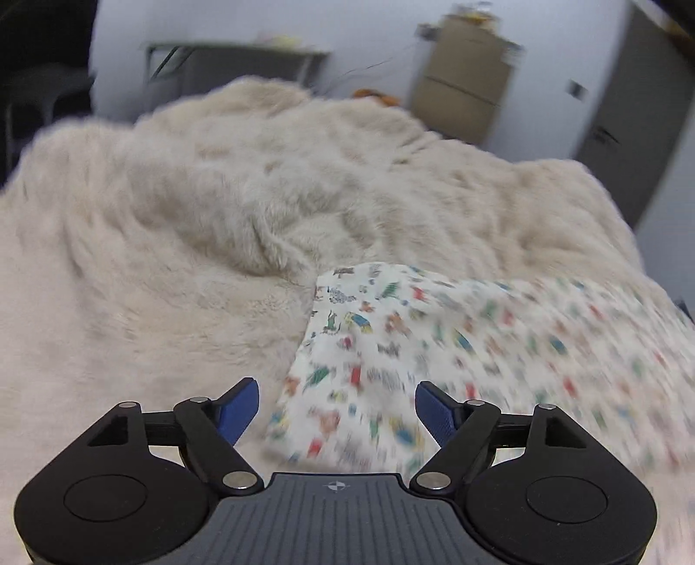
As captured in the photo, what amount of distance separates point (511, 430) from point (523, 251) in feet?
1.27

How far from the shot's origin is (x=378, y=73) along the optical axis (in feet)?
4.49

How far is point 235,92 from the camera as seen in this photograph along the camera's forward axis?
72.6 cm

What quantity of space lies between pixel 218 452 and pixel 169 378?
18.8 cm

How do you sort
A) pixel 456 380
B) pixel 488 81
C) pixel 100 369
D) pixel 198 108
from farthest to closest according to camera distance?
pixel 488 81
pixel 198 108
pixel 456 380
pixel 100 369

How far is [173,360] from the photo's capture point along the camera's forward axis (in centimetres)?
23.4

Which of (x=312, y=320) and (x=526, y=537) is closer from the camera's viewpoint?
(x=526, y=537)

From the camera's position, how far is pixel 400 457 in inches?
8.80

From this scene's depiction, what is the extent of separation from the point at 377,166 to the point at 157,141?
1.364 ft

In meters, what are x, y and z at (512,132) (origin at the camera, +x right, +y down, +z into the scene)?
(0.960, -0.928, 1.405)

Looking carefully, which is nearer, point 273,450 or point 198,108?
point 273,450

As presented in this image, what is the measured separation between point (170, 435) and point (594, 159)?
7.132 ft

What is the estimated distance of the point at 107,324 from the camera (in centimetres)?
22.9

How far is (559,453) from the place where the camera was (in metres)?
0.06

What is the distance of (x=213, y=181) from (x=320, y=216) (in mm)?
136

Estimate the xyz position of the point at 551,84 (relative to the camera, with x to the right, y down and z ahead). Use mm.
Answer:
(1152, -1167, 1149)

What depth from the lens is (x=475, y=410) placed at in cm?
9.2

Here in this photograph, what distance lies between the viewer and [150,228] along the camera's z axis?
314 millimetres

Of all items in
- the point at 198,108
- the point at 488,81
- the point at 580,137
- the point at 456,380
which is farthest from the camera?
the point at 580,137

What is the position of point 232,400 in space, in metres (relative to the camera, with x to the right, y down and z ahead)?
(-0.037, 0.035, 0.108)

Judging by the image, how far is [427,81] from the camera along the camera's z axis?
3.642ft

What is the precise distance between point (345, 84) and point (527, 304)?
161.6cm

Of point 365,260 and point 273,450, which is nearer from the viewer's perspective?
point 273,450
